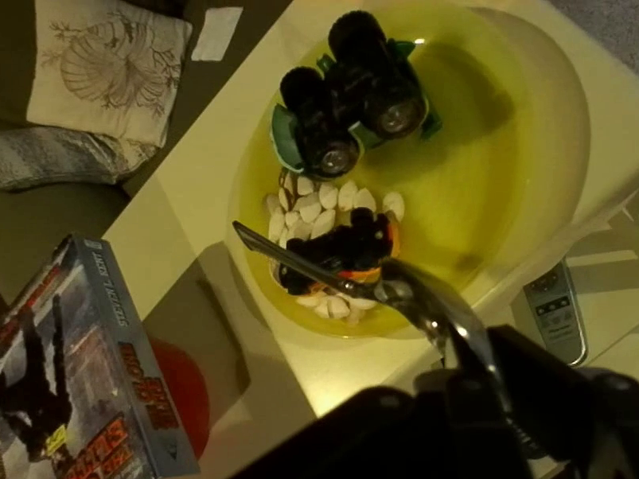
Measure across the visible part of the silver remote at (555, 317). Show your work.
Physical span: about 4.5 cm
Endpoints: (536, 323), (578, 310)
Span in the image = sqrt((578 - 536)^2 + (323 - 310)^2) = 44 px
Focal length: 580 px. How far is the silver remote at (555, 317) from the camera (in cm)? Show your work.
Distance = focal length * physical span / span in the image = 580 * 4.5 / 44 = 59.3 cm
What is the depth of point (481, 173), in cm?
29.2
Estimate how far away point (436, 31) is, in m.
0.30
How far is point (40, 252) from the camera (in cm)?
166.4
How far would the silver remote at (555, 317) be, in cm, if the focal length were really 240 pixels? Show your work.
Distance = focal length * physical span / span in the image = 240 * 4.5 / 44 = 24.5 cm
